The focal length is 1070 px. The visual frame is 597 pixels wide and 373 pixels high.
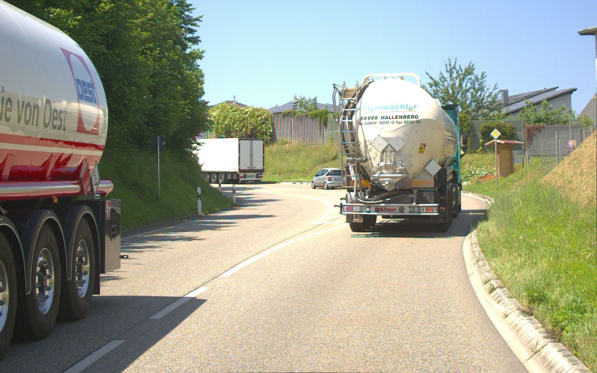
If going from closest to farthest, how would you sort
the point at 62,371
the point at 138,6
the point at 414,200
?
the point at 62,371
the point at 414,200
the point at 138,6

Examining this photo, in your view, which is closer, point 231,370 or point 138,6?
point 231,370

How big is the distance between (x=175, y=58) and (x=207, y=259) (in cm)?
3281

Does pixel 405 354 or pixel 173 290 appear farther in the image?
pixel 173 290

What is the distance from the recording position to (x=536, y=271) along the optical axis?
41.9ft

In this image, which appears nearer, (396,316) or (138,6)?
(396,316)

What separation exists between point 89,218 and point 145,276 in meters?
4.61

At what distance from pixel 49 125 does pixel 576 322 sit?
4.88 m

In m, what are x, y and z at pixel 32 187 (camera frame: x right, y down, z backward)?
(-2.25, 0.04, -9.09)

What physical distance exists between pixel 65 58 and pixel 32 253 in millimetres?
2364

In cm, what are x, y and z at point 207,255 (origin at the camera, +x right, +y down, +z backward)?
(-162, 131, -1944)

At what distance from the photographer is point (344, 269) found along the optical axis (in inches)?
662

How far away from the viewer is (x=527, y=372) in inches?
317

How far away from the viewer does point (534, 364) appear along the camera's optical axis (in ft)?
26.6

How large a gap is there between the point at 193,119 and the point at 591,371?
41618 mm

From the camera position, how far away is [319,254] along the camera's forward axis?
2010 centimetres

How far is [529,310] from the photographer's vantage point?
33.6ft

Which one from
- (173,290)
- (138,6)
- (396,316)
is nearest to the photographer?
(396,316)

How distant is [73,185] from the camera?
1044 centimetres

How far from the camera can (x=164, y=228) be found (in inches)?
1114

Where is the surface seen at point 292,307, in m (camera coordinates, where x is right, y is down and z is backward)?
(-0.04, 1.39, -11.93)

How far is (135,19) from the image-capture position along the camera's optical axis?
123ft

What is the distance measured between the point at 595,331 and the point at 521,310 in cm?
277
